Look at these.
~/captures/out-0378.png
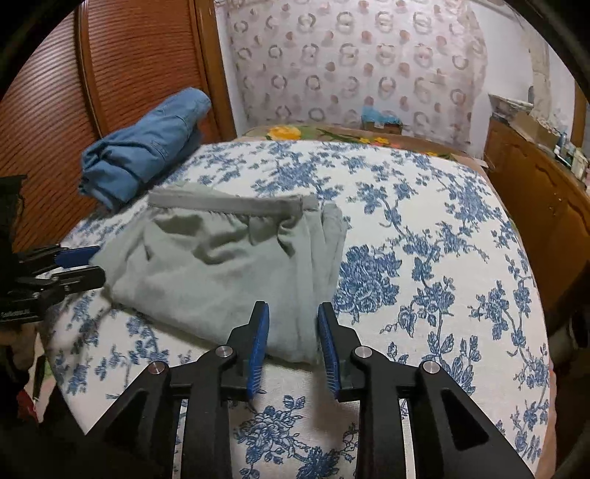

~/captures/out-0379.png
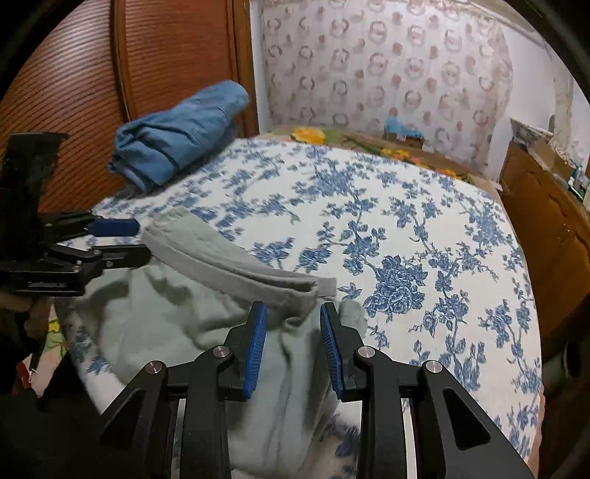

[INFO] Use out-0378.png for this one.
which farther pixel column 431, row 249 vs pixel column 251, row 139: pixel column 251, row 139
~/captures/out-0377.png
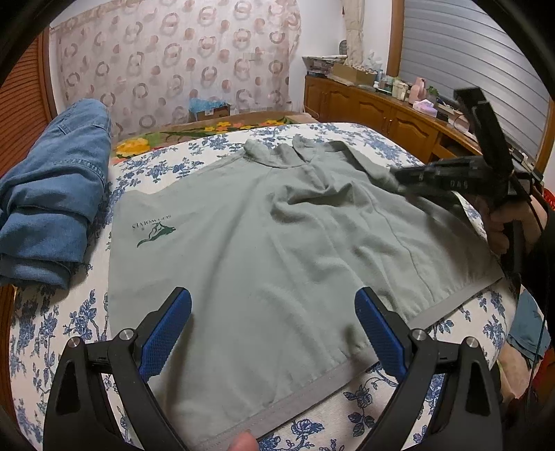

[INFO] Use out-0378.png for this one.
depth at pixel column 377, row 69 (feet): 4.4
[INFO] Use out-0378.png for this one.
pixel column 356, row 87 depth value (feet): 4.9
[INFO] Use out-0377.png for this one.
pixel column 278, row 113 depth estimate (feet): 4.5
